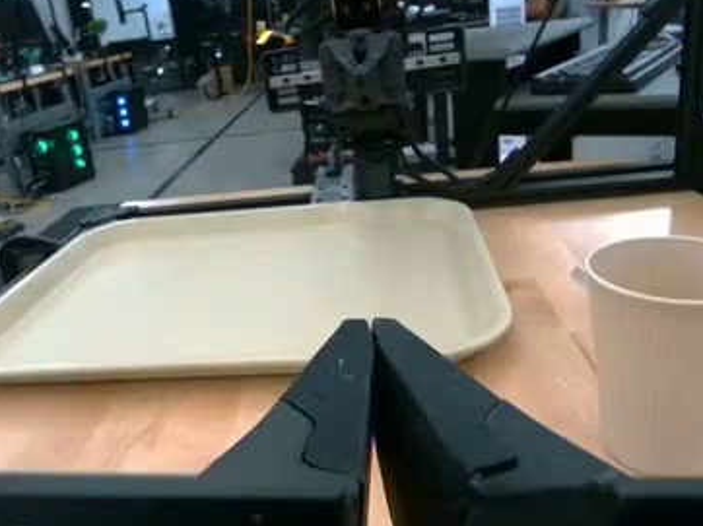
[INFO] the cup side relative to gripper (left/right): right
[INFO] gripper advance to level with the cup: 6.1 inches
